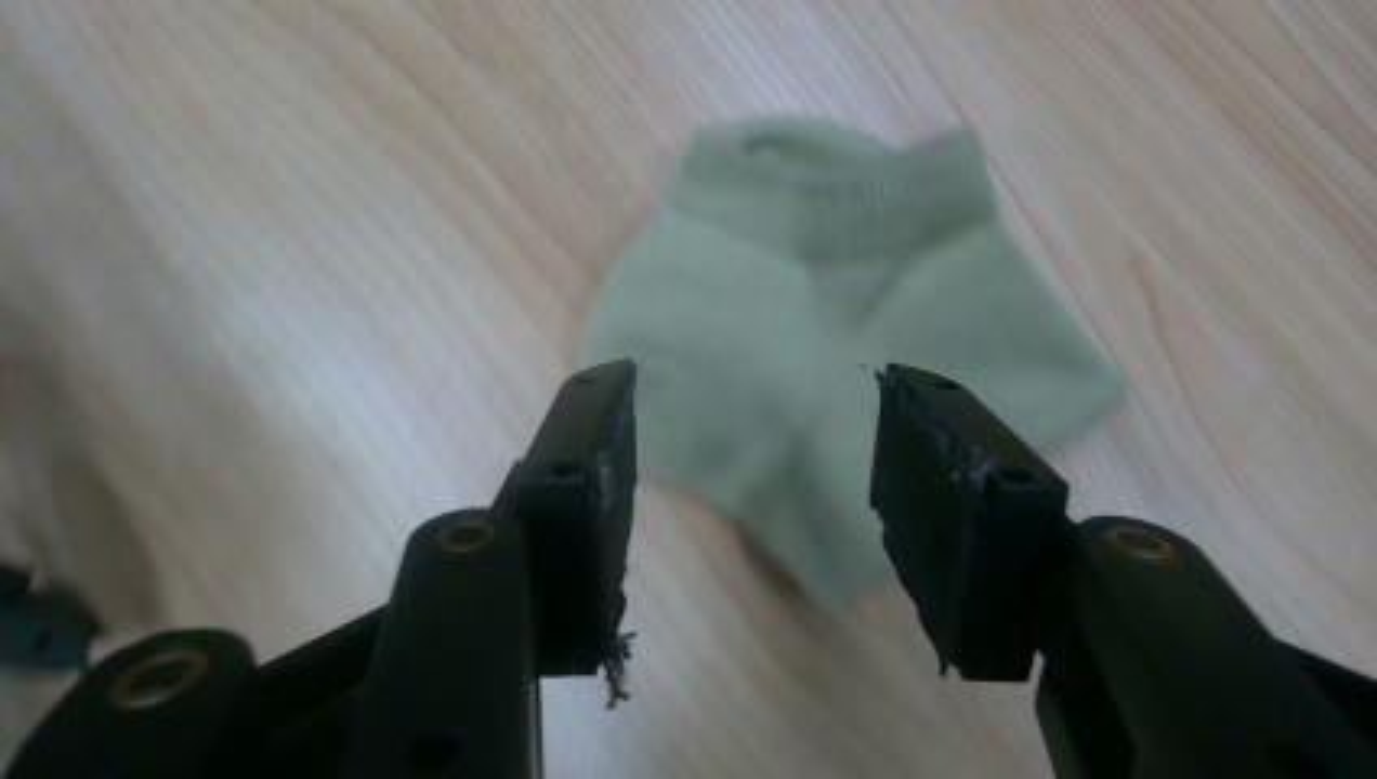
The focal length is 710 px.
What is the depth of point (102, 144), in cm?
16.8
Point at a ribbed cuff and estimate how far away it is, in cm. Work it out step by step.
Location: (800, 183)
Opposite edges: (678, 178), (992, 203)
Size in the image = sqrt((992 - 678)^2 + (203 - 178)^2) = 315 px
Real size ≈ 6.8 cm
Depth = focal length * real size / size in the image = 710 * 6.8 / 315 = 15.3 cm
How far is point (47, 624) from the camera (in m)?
0.145
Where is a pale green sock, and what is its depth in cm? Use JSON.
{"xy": [823, 264], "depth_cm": 15.2}
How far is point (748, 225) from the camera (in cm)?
15.3
